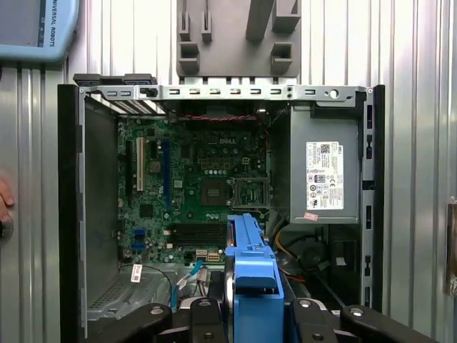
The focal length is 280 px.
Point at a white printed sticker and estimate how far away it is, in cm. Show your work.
Location: (324, 155)
Opposite edges: (324, 141), (324, 209)
Apparent span = 209 - 141 = 68 px
Actual span: about 7.7 cm
Distance from the camera = focal length * actual span / apparent span = 280 * 7.7 / 68 = 31.7 cm
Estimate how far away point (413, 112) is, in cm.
47.4
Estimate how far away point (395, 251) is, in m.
0.48
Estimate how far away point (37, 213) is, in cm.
48.0
